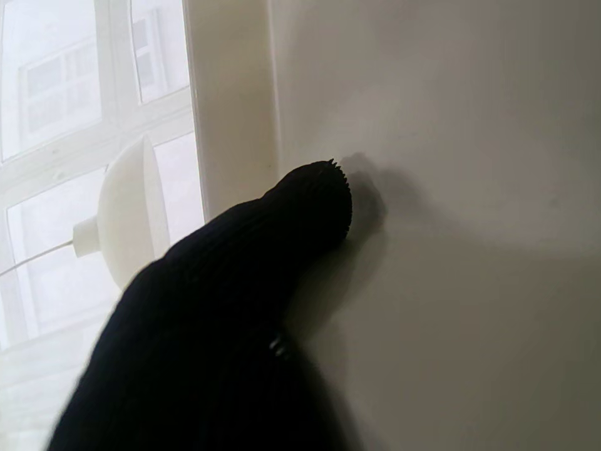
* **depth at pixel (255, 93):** 16.1 centimeters.
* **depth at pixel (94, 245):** 30.7 centimeters.
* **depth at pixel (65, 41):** 37.9 centimeters.
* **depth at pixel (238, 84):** 16.1 centimeters.
